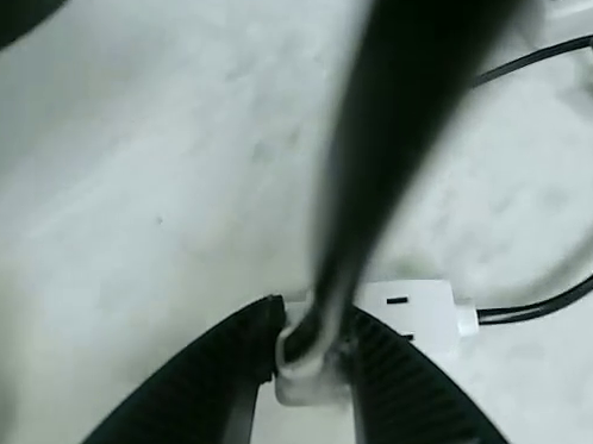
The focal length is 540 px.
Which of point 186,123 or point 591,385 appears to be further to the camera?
point 186,123

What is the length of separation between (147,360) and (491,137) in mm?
155

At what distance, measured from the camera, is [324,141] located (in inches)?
8.63

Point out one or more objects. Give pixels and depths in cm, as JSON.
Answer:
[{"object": "socket", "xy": [416, 305], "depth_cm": 17.2}, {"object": "white plug", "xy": [306, 386], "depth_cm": 12.8}]

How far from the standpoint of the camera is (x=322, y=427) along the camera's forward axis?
177mm

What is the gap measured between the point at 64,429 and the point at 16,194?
0.318 ft

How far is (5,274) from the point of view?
0.214 metres

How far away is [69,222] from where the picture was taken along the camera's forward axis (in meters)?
0.219

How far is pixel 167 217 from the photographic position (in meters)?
0.214

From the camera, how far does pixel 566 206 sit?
0.640ft

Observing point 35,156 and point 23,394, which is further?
point 35,156

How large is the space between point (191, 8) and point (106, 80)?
51 millimetres

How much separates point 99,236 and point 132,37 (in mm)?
97

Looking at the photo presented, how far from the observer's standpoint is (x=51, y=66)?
25.1 centimetres

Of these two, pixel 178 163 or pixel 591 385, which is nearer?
pixel 591 385

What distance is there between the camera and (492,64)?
22.1cm

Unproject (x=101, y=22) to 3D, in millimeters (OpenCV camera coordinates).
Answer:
(-90, -92, 258)

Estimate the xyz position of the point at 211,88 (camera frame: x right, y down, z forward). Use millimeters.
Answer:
(-36, -57, 236)
